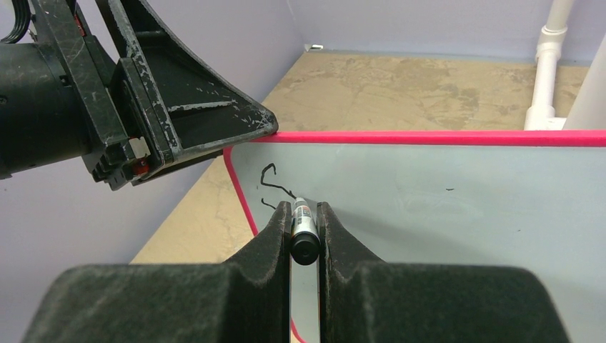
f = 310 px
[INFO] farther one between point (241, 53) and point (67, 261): point (241, 53)
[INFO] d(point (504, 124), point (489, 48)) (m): 0.19
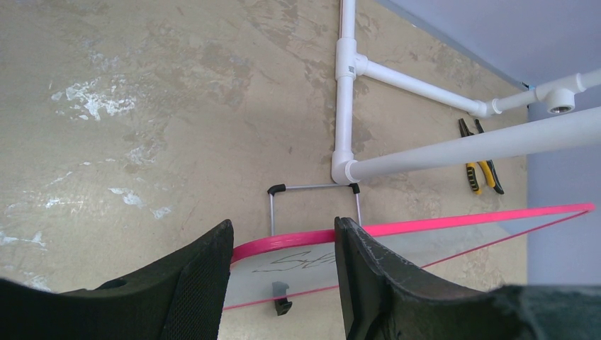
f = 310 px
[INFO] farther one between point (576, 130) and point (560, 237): point (560, 237)
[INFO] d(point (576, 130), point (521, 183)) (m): 0.62
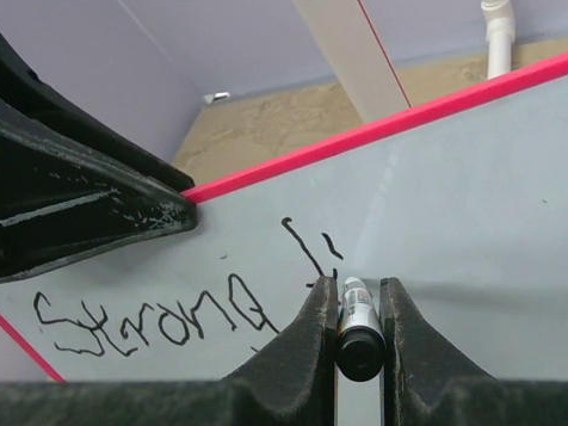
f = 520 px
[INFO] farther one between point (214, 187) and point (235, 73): point (235, 73)
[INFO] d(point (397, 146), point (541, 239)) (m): 0.07
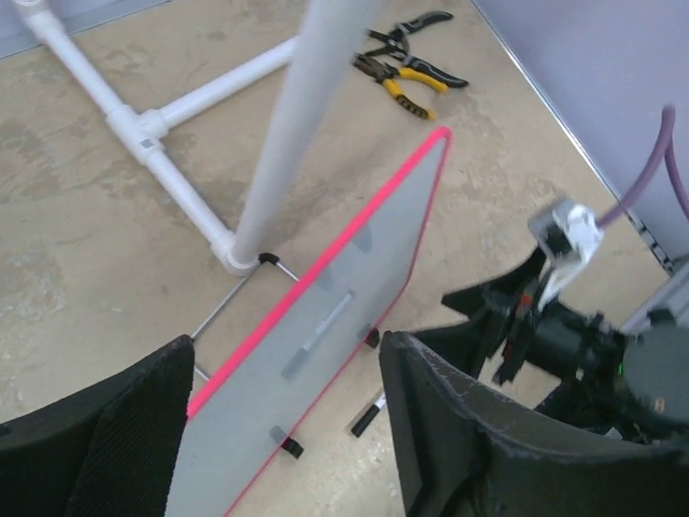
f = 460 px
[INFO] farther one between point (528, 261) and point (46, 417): point (528, 261)
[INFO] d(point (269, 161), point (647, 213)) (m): 0.72
